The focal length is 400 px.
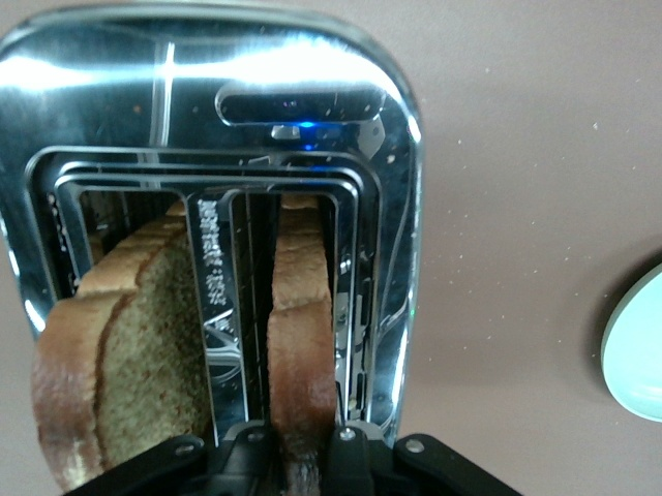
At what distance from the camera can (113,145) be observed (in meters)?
0.127

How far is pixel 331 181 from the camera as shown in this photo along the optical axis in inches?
5.33

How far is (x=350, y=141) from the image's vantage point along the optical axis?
13.0 centimetres

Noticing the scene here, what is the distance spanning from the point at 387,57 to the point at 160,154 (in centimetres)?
7.8

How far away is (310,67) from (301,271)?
0.210 ft

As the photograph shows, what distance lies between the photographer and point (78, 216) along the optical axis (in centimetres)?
14.1

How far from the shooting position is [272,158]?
0.429ft

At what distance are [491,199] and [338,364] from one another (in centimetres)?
22.6

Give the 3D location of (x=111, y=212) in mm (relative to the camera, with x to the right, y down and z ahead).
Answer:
(-87, -16, 154)

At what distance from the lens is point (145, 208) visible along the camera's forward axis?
0.173 meters

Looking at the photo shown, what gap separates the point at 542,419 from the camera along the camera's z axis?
42.1 centimetres

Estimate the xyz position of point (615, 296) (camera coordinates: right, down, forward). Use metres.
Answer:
(0.259, 0.040, 0.366)

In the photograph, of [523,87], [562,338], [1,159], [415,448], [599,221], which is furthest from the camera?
[562,338]

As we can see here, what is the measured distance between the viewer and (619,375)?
1.263ft

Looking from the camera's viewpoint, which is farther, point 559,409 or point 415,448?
point 559,409

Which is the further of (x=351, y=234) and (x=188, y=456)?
(x=351, y=234)

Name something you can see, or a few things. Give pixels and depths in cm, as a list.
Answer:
- bread slice [300, 350]: 12.0 cm

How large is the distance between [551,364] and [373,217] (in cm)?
34.6
